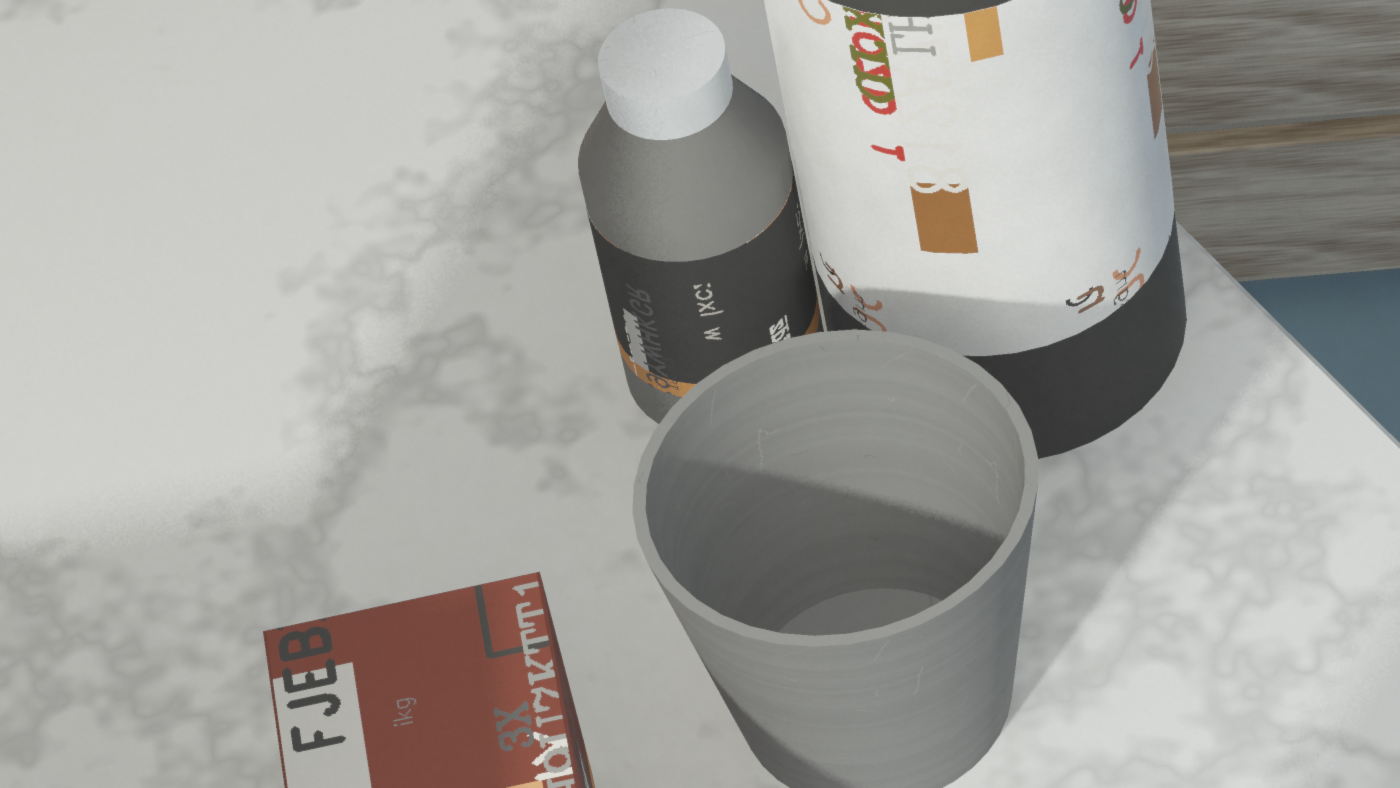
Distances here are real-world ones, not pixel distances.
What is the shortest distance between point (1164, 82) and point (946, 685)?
0.996 m

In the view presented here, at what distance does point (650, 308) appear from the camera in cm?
137.0

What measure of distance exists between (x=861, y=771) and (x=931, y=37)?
6.67 inches

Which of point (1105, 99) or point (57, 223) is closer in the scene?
point (1105, 99)

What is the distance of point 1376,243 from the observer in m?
2.324

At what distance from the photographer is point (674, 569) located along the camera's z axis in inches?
51.17

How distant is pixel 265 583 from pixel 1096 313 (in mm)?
213

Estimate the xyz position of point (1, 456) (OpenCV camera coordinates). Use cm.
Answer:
(-17.4, 1.6, 143.2)

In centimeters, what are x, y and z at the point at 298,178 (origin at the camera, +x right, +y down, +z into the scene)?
(-10.4, -5.6, 148.0)

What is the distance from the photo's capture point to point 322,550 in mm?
1397

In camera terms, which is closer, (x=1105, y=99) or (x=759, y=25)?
(x=1105, y=99)

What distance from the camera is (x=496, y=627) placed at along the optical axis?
1.273 m

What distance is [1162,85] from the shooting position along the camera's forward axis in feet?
7.400

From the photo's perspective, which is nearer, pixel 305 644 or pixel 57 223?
pixel 305 644

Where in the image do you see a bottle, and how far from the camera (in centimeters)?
(691, 209), 134.3 centimeters

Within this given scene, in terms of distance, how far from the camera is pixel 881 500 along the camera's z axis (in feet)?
4.402

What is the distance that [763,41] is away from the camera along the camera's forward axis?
1.488 metres

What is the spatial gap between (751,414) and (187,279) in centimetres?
20.4
